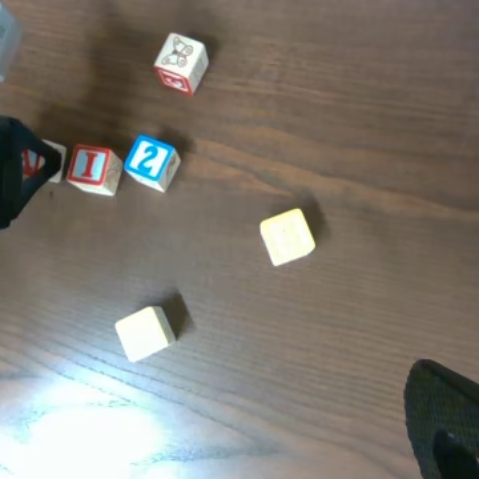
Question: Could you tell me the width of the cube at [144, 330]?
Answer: about 34 millimeters

